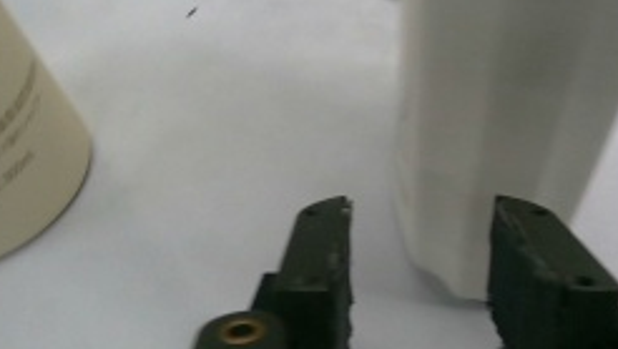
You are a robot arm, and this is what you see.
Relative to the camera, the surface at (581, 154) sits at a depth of 0.108 metres.
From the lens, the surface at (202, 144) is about 0.208 metres away.
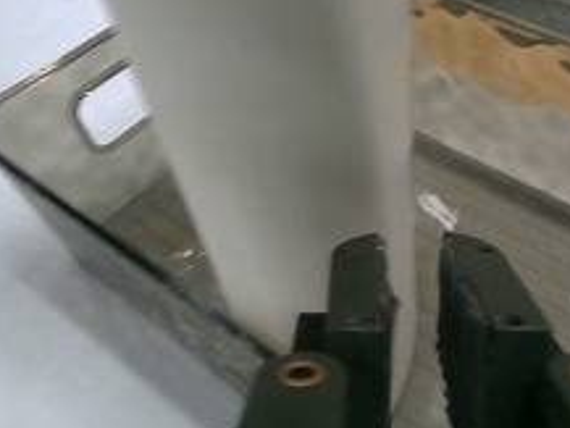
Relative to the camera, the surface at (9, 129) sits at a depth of 0.218 metres.
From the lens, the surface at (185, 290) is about 0.146 metres away.
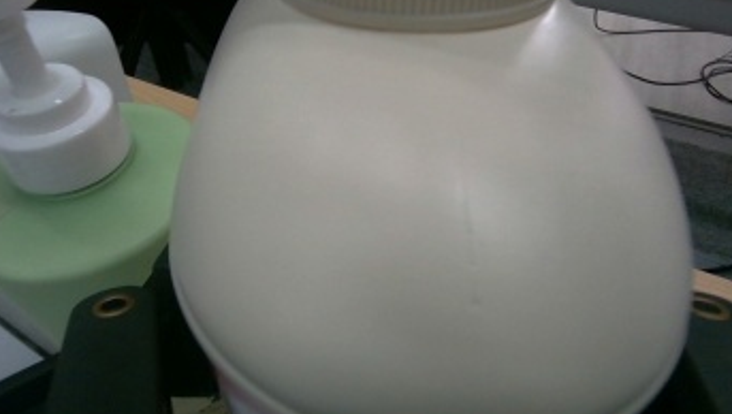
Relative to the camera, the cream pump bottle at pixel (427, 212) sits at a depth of 0.058 metres.
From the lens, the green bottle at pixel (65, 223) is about 0.126 metres away.
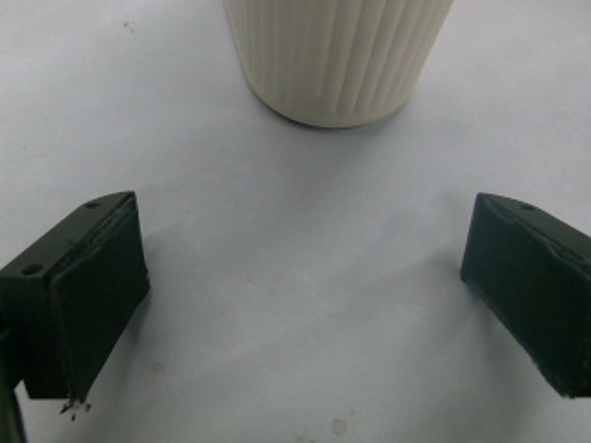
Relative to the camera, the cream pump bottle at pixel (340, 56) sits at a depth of 0.098 metres.
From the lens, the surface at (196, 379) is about 0.092 metres away.
